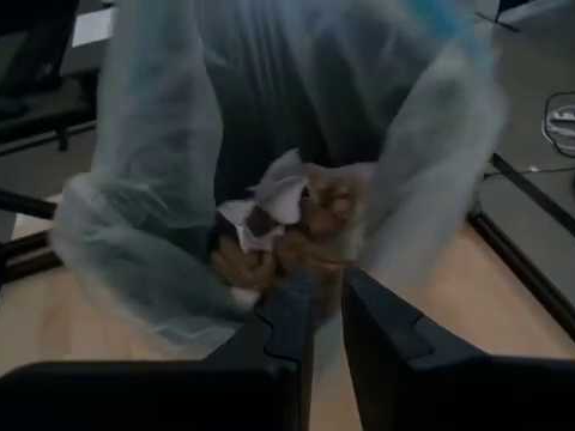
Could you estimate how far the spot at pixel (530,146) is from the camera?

Maybe 184.9cm.

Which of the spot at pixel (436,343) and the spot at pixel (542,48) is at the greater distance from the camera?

The spot at pixel (542,48).

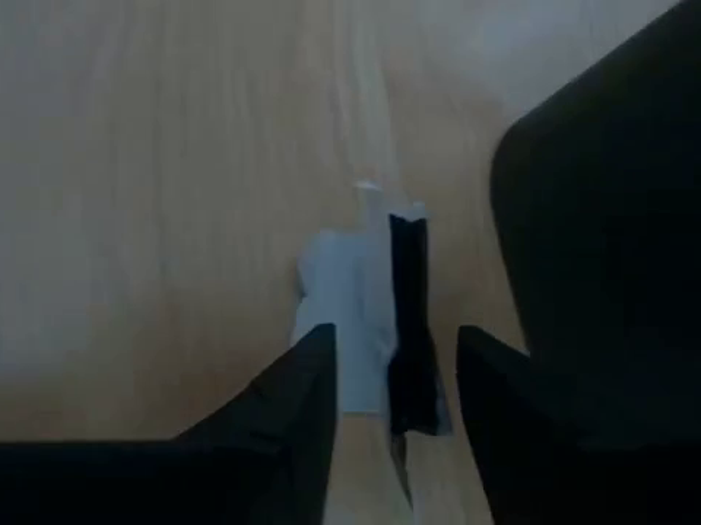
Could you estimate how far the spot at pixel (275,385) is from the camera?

Maybe 7.2cm.

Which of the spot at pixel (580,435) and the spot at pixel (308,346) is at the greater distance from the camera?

The spot at pixel (308,346).

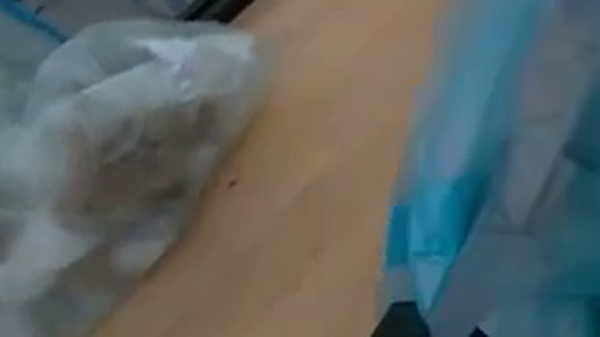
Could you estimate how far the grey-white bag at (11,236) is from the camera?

Maybe 37.7cm.

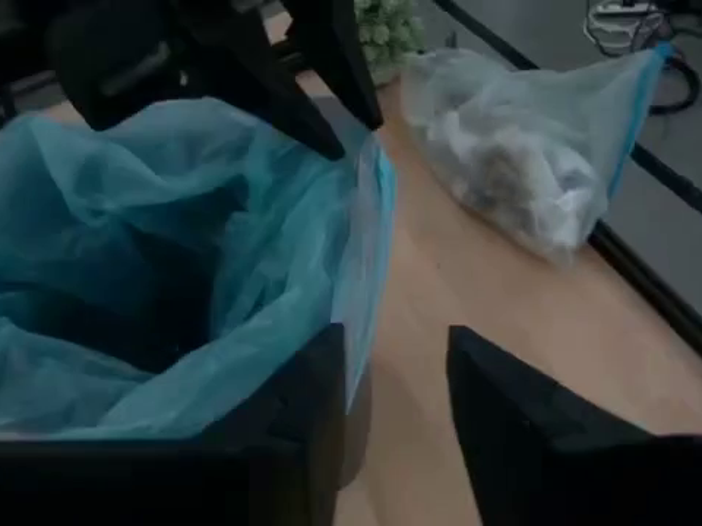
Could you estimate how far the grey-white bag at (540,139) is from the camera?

Maybe 52.7cm.

